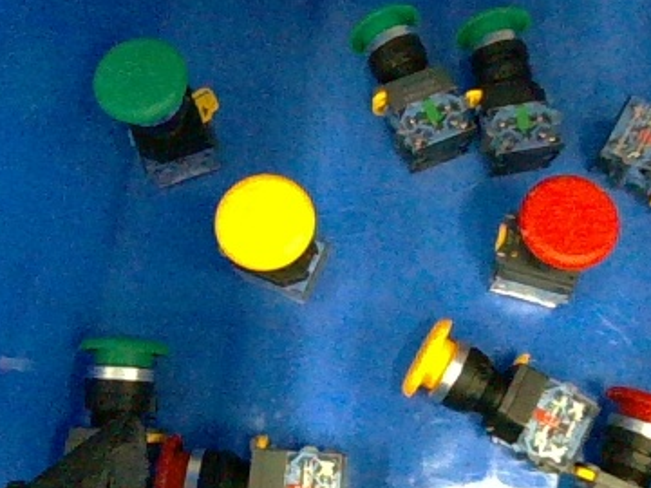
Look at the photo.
[request] distance from camera to the yellow button seen at (266, 221), in millimeters?
[reply] 272 millimetres
[request] How far is the red button seen at (568, 221) beyond where the jaws currently end, along the gripper axis, in millimeters?
[reply] 172 millimetres
[request] At what distance from the camera does the green button seen at (140, 82) appear, in millimeters?
[reply] 285 millimetres
